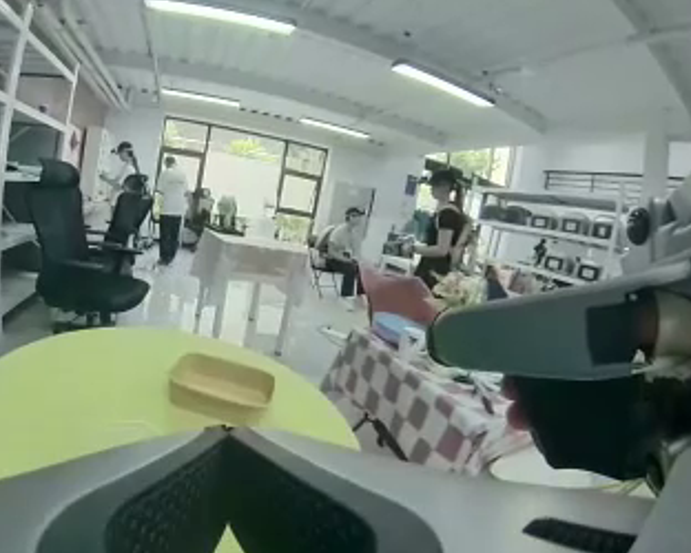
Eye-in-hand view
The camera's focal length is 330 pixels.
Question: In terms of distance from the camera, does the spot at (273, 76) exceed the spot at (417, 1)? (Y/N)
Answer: Y.

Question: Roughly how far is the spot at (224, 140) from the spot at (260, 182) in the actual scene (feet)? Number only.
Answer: 2.8

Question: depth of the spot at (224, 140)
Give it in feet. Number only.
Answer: 15.5

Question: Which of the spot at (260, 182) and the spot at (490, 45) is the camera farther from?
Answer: spot at (260, 182)

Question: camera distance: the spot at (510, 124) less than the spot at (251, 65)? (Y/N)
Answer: N.

